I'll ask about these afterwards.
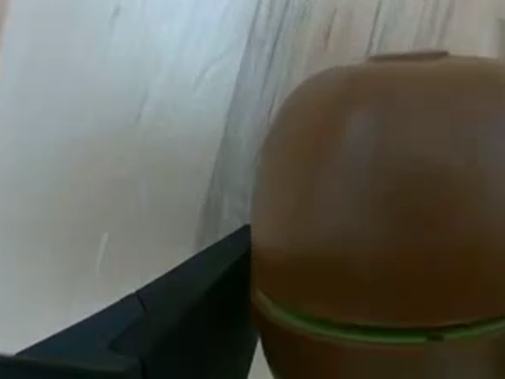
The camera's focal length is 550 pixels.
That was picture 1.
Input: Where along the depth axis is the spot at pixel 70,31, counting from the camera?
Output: about 109 mm
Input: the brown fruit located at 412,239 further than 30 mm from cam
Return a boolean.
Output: true
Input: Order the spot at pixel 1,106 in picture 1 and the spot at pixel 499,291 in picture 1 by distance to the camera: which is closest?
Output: the spot at pixel 499,291 in picture 1
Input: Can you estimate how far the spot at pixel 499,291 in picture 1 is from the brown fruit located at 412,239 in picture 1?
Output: about 13 mm
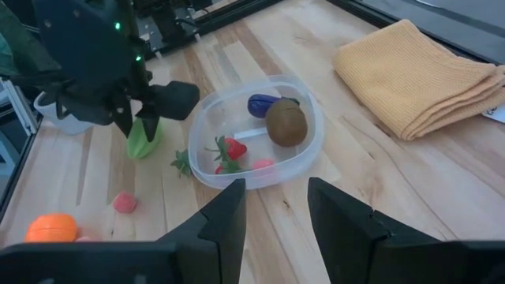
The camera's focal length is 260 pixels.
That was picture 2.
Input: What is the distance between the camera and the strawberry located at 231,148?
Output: about 338 mm
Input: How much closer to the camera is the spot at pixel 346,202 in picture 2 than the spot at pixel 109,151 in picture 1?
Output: 34 mm
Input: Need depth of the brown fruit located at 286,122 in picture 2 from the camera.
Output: about 311 mm
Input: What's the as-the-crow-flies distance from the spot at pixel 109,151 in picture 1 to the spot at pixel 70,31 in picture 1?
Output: about 24 mm
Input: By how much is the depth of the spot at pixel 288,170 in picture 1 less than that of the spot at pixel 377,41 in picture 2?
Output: 304 mm
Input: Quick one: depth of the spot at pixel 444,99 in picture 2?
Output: about 285 mm
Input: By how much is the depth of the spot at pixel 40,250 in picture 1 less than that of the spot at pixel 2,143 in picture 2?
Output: 922 mm
